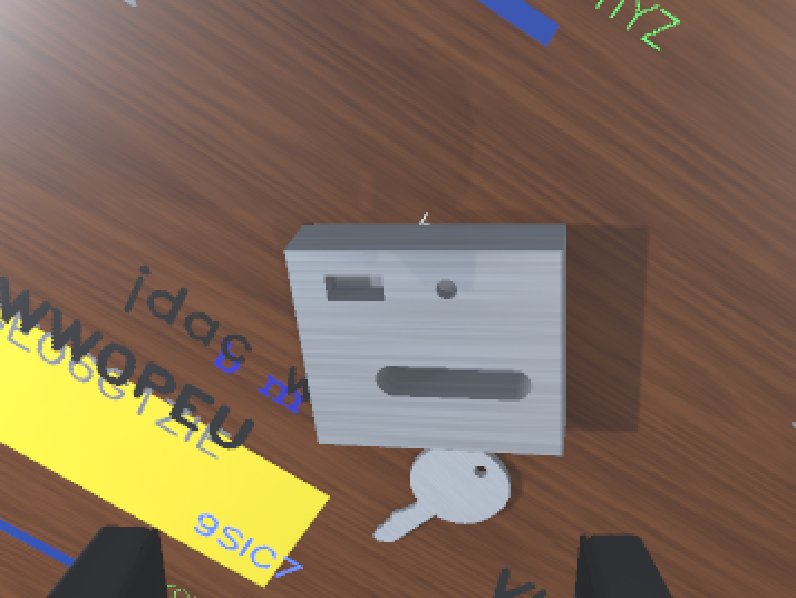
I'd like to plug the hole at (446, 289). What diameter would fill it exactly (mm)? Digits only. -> 5
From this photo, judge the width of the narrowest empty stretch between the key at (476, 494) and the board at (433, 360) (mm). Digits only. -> 7
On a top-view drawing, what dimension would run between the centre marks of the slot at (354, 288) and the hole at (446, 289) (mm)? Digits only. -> 22
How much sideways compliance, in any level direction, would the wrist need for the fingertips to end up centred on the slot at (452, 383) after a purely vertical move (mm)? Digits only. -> 19
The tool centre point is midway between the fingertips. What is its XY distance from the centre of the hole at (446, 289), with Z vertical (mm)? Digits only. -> 7
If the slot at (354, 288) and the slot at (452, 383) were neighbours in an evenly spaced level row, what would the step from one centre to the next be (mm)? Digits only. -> 34
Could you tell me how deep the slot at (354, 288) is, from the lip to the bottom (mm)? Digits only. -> 8
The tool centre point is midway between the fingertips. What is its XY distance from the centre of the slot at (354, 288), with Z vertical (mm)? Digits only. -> 25
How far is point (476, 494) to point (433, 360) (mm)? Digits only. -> 54
